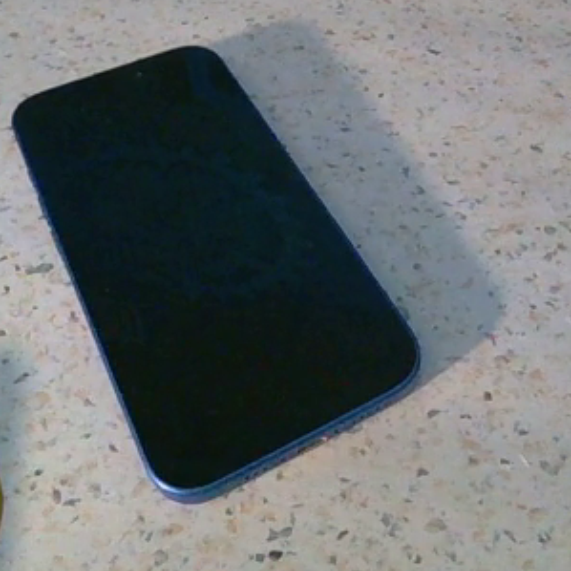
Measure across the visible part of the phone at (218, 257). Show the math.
Real size ~ 6.9 cm
Edges: (87, 311), (328, 213)
Size in pixels = sqrt((328 - 87)**2 + (311 - 213)**2) = 260 px
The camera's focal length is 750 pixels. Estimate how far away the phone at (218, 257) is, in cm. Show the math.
Depth = focal length * real size / size in pixels = 750 * 6.9 / 260 = 19.9 cm
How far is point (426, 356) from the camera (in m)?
0.195
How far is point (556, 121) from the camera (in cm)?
25.9
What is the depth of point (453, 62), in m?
0.279
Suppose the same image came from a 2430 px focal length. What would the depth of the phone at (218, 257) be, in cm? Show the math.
Depth = focal length * real size / size in pixels = 2430 * 6.9 / 260 = 64.5 cm
